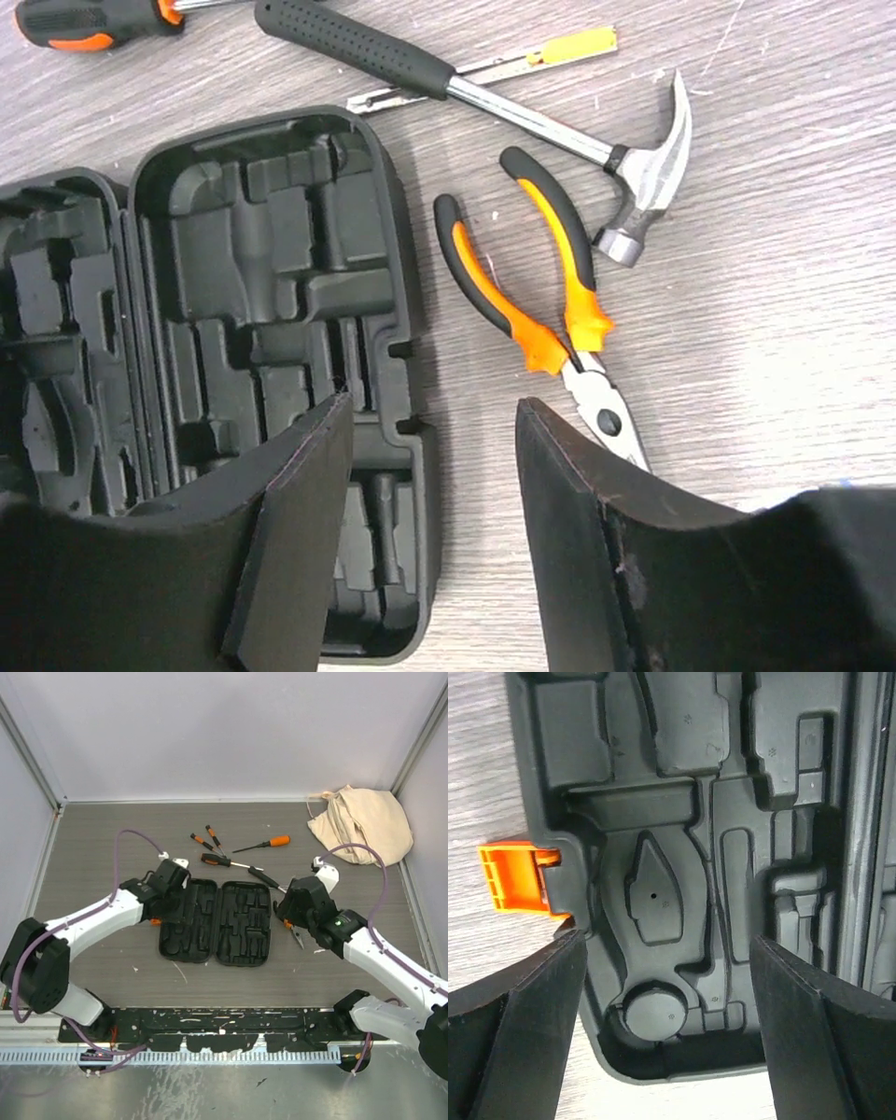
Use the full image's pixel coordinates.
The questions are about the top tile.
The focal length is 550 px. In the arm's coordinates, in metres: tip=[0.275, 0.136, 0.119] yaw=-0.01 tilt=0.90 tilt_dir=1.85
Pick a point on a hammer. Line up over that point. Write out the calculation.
Hammer: at (462, 92)
Spot straight below the gripper: (516, 375)
Error right in the image: about -0.019 m
Error up in the image: about 0.123 m
Image right, in the arm's axes = (cos(yaw), sin(yaw)) = (cos(-0.01), sin(-0.01)) = (1.000, -0.010)
Image up, in the arm's axes = (-sin(yaw), cos(yaw)) = (0.010, 1.000)
Move = error right * image right + error up * image up = -0.019 * (1.000, -0.010) + 0.123 * (0.010, 1.000) = (-0.018, 0.123) m
Target = tip + move = (0.275, 0.136) + (-0.018, 0.123) = (0.257, 0.259) m
Length of the move = sqrt((-0.018)^2 + 0.123^2) = 0.124 m
Lined up already (within 0.02 m)? 0.124 >= 0.02, so no
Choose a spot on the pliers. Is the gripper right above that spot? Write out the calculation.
Pliers: at (581, 303)
Spot straight below the gripper: (516, 375)
Error right in the image: about 0.031 m
Error up in the image: about 0.031 m
Image right, in the arm's axes = (cos(yaw), sin(yaw)) = (cos(-0.01), sin(-0.01)) = (1.000, -0.010)
Image up, in the arm's axes = (-sin(yaw), cos(yaw)) = (0.010, 1.000)
Move = error right * image right + error up * image up = 0.031 * (1.000, -0.010) + 0.031 * (0.010, 1.000) = (0.031, 0.031) m
Target = tip + move = (0.275, 0.136) + (0.031, 0.031) = (0.306, 0.167) m
Length of the move = sqrt(0.031^2 + 0.031^2) = 0.044 m
Lined up (within 0.02 m)? 0.044 >= 0.02, so no
